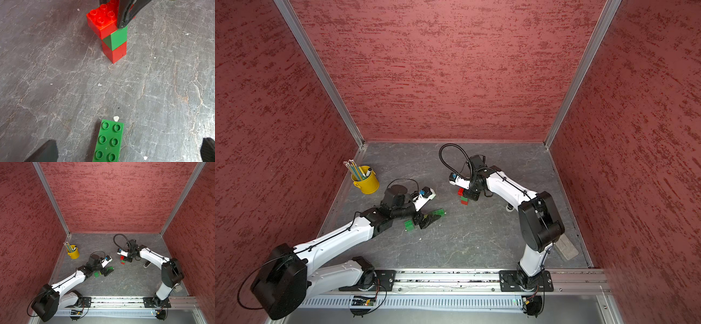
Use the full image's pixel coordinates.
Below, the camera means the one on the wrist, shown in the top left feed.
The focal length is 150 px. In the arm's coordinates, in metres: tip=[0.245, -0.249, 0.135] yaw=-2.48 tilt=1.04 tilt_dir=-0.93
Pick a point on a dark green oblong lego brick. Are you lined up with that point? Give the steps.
Dark green oblong lego brick: at (106, 150)
Spot straight below the gripper: (126, 155)
Gap right in the picture ≈ -0.025 m
Gap up in the picture ≈ 0.004 m
Picture right, in the arm's axes = (cos(yaw), sin(yaw)) = (cos(-2.48), sin(-2.48)) = (-0.789, -0.614)
Picture up, in the arm's axes = (-sin(yaw), cos(yaw)) = (0.614, -0.789)
Move = gap right × picture right + gap up × picture up = -0.025 × (-0.789, -0.614) + 0.004 × (0.614, -0.789) = (0.022, 0.012) m
New position = tip + move = (0.245, -0.249) + (0.022, 0.012) = (0.267, -0.237) m
Length of the move = √(0.022² + 0.012²) = 0.025 m
Lined up (within 0.02 m)? 0.025 ≥ 0.02, so no
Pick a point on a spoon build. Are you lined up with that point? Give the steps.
Spoon build: at (115, 45)
Spot straight below the gripper: (126, 155)
Gap right in the picture ≈ -0.019 m
Gap up in the picture ≈ 0.139 m
Picture right, in the arm's axes = (cos(yaw), sin(yaw)) = (cos(-2.48), sin(-2.48)) = (-0.789, -0.614)
Picture up, in the arm's axes = (-sin(yaw), cos(yaw)) = (0.614, -0.789)
Move = gap right × picture right + gap up × picture up = -0.019 × (-0.789, -0.614) + 0.139 × (0.614, -0.789) = (0.100, -0.098) m
New position = tip + move = (0.245, -0.249) + (0.100, -0.098) = (0.345, -0.347) m
Length of the move = √(0.100² + (-0.098)²) = 0.140 m
Lined up (within 0.02 m)? 0.140 ≥ 0.02, so no
